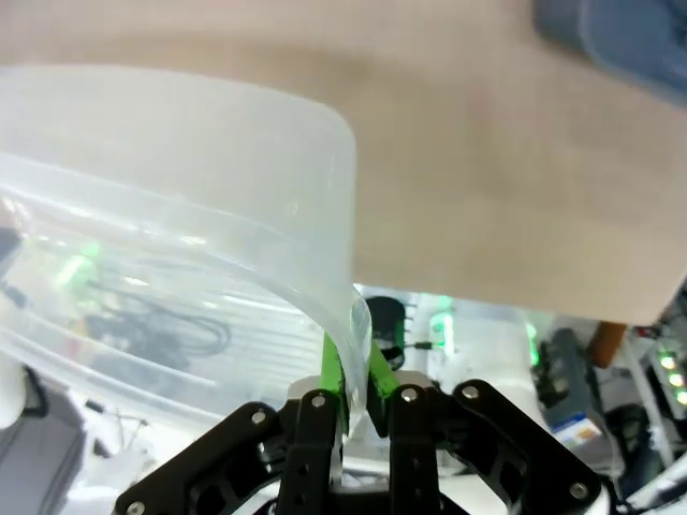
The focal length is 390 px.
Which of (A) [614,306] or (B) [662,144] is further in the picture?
(A) [614,306]

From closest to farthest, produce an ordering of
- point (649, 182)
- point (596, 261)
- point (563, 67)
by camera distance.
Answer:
point (563, 67)
point (649, 182)
point (596, 261)

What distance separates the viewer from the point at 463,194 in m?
0.353

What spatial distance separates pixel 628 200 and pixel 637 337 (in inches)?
63.83

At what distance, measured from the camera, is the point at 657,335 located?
151.1 cm

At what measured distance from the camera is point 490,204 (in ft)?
1.162

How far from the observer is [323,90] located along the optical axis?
12.35 inches

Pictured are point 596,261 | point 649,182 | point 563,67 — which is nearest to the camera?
point 563,67

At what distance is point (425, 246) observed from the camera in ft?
1.290

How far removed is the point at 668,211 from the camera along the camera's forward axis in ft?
1.051

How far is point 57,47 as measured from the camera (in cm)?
29.6

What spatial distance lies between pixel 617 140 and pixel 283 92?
31.6cm

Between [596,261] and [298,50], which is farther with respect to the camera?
[596,261]

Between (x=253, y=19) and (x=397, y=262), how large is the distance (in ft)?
0.909

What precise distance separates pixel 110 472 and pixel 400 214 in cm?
89.3

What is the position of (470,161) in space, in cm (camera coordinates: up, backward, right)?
(9.5, -33.3, 11.5)

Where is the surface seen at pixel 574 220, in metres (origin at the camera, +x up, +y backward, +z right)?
(0.046, -0.348, 0.236)

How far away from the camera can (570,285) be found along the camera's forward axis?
39.5cm

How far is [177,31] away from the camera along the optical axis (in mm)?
289

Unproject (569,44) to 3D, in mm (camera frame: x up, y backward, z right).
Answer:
(188, -254, 192)

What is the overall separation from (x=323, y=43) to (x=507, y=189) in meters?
0.213
